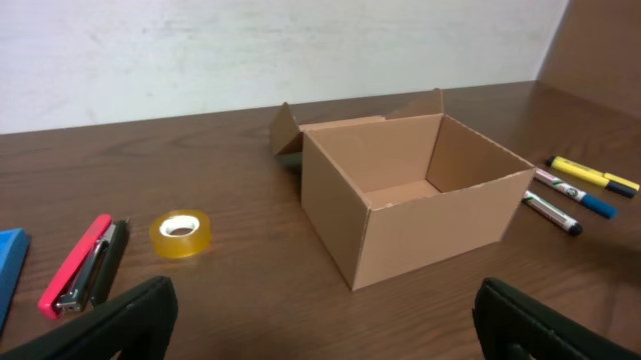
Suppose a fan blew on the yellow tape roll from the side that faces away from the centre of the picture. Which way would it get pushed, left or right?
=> Right.
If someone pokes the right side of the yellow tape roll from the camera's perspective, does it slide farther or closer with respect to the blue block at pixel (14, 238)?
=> Closer.
